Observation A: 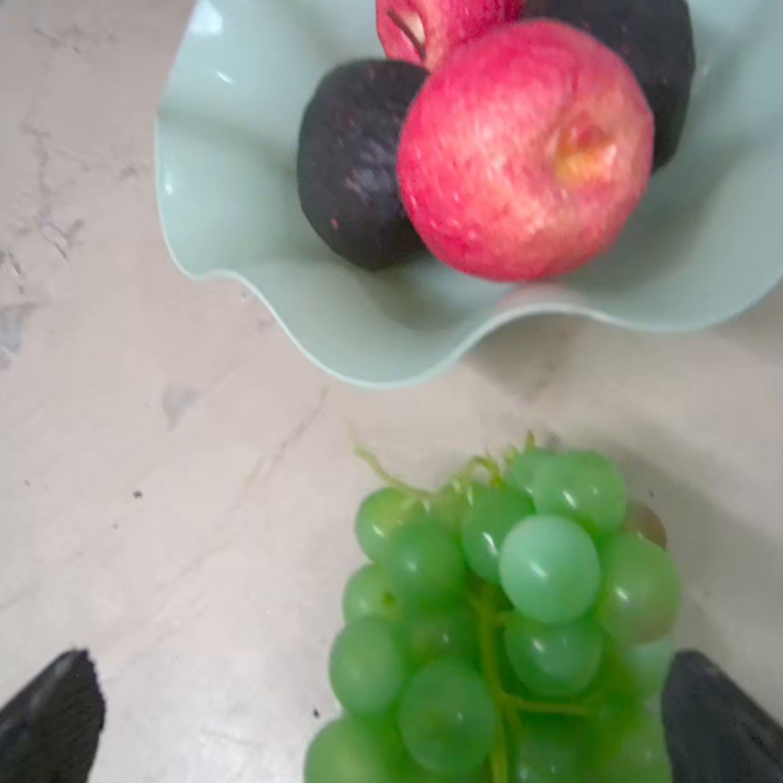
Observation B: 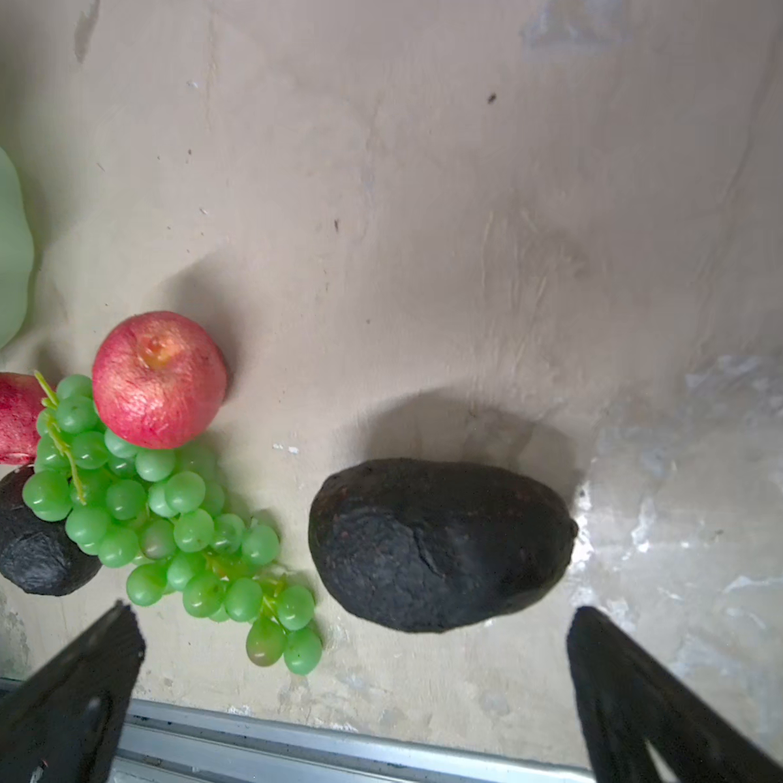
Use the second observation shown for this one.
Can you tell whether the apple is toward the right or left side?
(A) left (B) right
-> (A) left
